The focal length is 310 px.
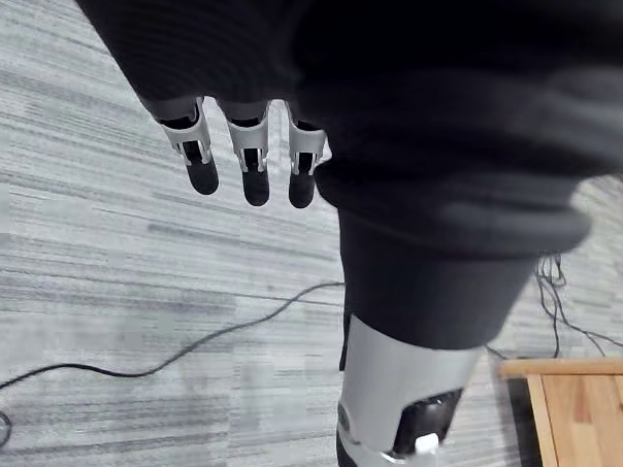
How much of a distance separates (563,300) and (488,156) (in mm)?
1418

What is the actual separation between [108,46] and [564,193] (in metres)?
0.100

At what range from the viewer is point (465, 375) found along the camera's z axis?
7.3 centimetres

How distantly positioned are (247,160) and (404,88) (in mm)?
118

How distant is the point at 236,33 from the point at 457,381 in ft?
0.290

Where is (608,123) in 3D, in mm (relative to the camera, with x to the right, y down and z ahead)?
(46, -17, 49)

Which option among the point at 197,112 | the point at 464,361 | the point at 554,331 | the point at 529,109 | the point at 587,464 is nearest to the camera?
the point at 529,109

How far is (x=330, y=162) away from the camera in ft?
0.240

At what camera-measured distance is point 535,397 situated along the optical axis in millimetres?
816

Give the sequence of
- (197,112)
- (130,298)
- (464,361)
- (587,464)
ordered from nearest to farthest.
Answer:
(464,361) → (197,112) → (130,298) → (587,464)

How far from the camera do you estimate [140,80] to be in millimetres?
82

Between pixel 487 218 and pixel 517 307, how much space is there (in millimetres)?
1139

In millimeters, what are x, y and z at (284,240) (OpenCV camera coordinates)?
(-62, 17, 687)

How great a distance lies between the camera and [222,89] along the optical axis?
7.9cm

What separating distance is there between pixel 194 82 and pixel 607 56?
0.080m

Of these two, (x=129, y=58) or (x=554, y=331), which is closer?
(x=129, y=58)

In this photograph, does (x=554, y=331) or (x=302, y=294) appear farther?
(x=554, y=331)

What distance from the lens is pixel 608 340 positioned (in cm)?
121.3

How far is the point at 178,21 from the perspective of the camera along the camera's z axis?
0.063m

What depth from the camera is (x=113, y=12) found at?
63 mm

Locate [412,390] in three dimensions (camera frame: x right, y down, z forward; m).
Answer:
(0.022, 0.034, 0.066)

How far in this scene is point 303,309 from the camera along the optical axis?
658 mm
